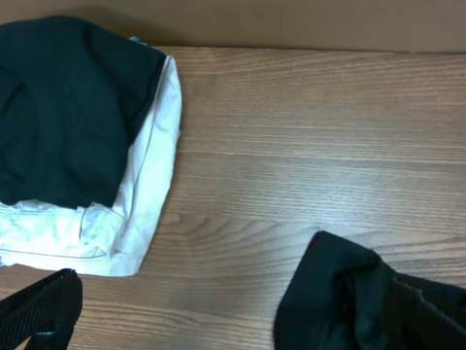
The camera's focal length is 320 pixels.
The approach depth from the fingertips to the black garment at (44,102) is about 229mm.
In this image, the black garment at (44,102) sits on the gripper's left.
